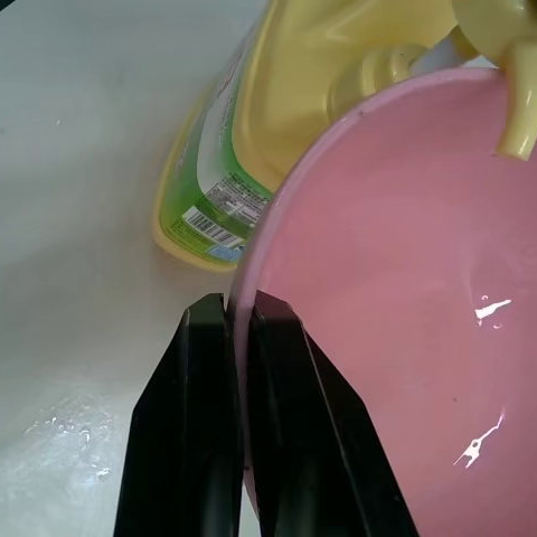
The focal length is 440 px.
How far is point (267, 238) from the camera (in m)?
0.082
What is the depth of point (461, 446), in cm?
14.3
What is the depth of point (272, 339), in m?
0.073
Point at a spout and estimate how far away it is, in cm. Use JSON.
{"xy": [524, 64], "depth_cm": 9.0}
